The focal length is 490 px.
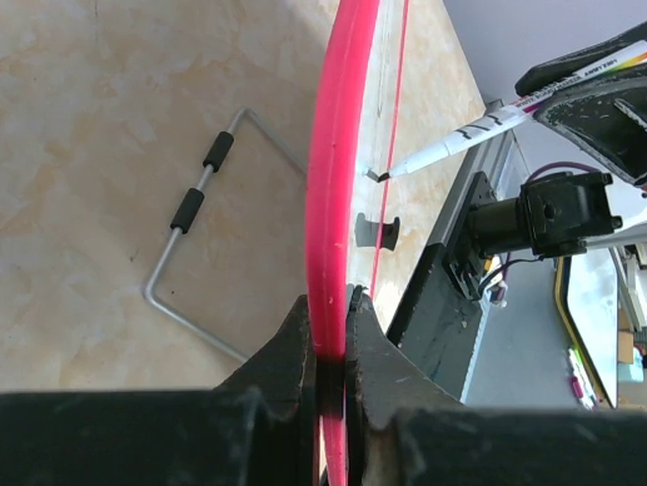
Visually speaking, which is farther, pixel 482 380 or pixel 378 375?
pixel 482 380

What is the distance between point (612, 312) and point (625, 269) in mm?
235

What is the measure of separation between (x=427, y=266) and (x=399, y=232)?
0.057 m

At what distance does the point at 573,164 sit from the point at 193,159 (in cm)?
73.3

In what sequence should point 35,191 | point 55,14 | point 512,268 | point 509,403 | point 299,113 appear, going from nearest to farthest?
point 35,191 → point 55,14 → point 299,113 → point 509,403 → point 512,268

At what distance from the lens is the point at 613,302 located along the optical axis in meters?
1.091

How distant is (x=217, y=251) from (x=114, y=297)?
0.070 m

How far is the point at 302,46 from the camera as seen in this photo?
39.6 centimetres

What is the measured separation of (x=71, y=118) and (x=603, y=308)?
1064mm

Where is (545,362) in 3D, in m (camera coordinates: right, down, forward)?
(0.341, 0.184, 0.745)

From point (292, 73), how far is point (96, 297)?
0.231m

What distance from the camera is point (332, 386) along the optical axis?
0.309ft

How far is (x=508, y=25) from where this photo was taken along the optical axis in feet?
2.338

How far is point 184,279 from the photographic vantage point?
0.273 metres

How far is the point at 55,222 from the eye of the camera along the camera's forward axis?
224 millimetres

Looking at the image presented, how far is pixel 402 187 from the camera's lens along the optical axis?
1.619 ft

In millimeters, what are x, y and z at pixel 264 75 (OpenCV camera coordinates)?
(-43, -121, 354)

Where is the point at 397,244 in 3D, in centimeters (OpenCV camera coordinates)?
(7.1, 0.2, 46.7)

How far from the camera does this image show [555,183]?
0.504 metres

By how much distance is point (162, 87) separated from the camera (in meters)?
0.282

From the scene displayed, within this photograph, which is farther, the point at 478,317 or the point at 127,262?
the point at 478,317

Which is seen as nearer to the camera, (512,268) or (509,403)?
(509,403)

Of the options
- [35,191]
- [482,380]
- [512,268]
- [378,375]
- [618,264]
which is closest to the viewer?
[378,375]
